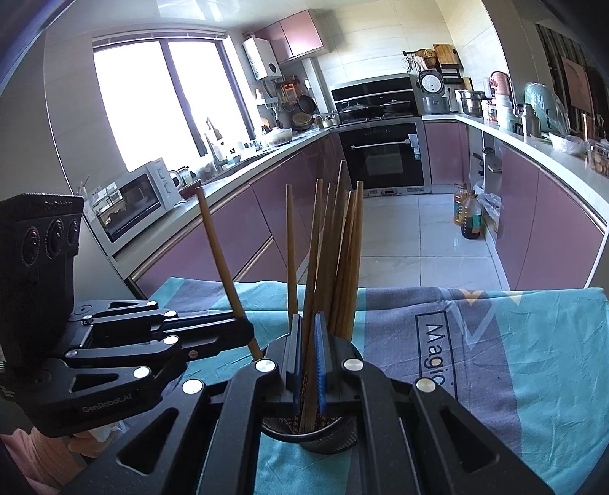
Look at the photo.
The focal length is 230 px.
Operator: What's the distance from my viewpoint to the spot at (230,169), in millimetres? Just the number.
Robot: 1489
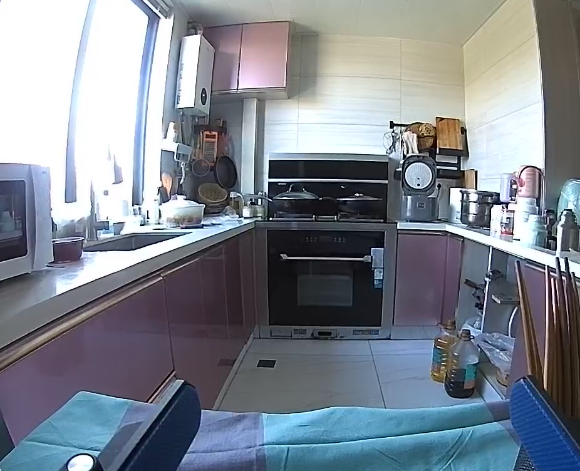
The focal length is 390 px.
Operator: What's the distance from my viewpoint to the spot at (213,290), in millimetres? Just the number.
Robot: 1667
